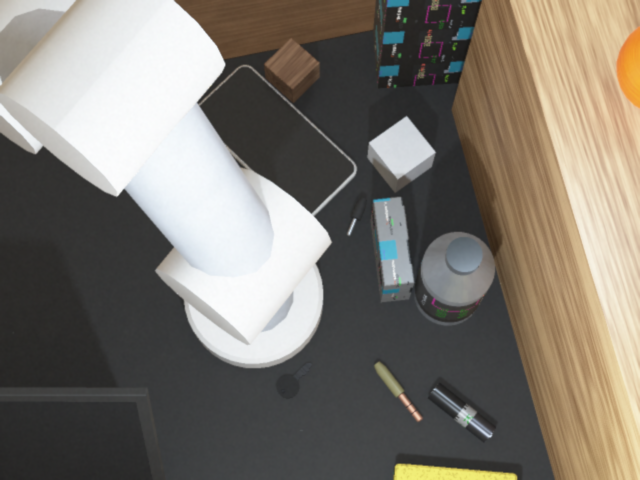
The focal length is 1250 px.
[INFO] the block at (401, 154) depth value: 1167 mm
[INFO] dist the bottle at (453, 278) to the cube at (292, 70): 279 mm
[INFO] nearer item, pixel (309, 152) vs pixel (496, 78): Pixel (496, 78)
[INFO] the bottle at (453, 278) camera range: 1051 mm
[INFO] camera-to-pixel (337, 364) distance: 1162 mm
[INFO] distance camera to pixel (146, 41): 741 mm
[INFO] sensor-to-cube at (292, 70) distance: 1195 mm
